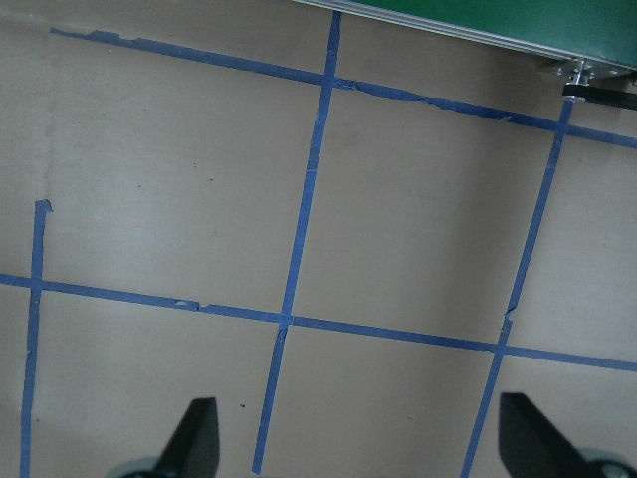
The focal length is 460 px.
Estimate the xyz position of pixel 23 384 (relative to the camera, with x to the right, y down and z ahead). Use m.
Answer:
(-0.308, 0.151, 0.471)

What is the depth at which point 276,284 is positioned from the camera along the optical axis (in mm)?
470

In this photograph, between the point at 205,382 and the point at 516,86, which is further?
the point at 205,382

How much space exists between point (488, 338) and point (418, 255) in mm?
125

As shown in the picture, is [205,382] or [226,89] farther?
[205,382]

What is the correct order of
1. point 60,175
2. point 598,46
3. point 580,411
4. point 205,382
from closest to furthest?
1. point 598,46
2. point 60,175
3. point 205,382
4. point 580,411

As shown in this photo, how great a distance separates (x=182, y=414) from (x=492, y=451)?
13.93 inches

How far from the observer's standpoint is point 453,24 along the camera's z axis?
1.195ft

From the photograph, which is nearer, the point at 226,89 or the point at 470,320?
the point at 226,89

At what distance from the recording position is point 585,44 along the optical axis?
1.255 feet

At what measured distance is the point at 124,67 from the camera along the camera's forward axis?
416mm

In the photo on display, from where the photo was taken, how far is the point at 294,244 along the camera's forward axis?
463mm

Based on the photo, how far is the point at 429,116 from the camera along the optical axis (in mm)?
446

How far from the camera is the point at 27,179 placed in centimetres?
43.0

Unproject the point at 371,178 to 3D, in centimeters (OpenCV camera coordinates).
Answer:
(4.8, -5.9, 45.5)

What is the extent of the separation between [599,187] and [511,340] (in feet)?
0.606

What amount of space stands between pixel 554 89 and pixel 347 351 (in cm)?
33.6

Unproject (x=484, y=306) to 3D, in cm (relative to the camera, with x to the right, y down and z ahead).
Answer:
(17.3, 7.3, 49.3)

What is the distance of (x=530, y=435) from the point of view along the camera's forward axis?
0.123 meters

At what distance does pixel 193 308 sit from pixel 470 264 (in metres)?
0.289

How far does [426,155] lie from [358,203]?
0.267 feet

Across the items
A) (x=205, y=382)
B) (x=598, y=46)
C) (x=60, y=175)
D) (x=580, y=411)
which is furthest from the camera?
(x=580, y=411)

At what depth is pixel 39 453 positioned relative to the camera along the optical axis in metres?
0.489
